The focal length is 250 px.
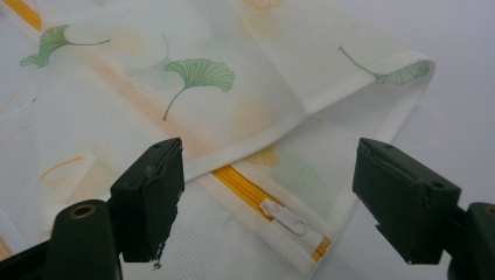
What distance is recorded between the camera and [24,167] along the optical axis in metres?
0.150

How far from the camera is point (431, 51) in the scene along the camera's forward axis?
209mm

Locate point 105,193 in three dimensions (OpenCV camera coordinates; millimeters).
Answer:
(-79, 30, 142)

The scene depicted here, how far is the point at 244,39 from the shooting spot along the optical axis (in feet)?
0.703

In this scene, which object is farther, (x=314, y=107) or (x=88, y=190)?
(x=314, y=107)

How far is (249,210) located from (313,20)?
0.612 ft

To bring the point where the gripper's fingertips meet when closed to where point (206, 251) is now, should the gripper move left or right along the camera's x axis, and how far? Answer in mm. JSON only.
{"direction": "left", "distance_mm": 29}

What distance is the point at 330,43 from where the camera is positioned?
0.213 metres

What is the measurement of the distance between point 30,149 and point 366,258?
0.664 ft

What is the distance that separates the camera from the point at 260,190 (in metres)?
0.140

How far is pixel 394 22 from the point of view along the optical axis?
234 mm

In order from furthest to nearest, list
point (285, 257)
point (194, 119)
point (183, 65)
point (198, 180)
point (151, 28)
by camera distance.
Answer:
point (151, 28) → point (183, 65) → point (194, 119) → point (198, 180) → point (285, 257)

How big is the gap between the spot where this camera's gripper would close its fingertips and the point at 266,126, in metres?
0.053

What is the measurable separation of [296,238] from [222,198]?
0.044 metres

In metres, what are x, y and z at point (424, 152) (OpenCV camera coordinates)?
(0.110, 0.008, 0.156)

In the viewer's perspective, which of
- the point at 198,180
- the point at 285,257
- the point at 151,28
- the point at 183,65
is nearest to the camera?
the point at 285,257

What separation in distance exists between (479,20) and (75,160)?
354mm

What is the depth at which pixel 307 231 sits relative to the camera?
128 mm

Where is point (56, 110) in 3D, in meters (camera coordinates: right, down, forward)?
(-0.130, -0.020, 0.172)

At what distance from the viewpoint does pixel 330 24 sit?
0.230 m

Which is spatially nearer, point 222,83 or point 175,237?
point 175,237

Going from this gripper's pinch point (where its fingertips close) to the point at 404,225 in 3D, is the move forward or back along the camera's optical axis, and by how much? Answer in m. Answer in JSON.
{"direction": "back", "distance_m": 0.042}

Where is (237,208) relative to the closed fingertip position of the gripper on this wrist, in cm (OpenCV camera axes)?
(-1.4, 3.0, 2.3)

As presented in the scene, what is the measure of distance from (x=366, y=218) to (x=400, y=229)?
68 mm

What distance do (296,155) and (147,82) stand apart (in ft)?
0.392

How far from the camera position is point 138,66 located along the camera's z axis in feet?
0.635
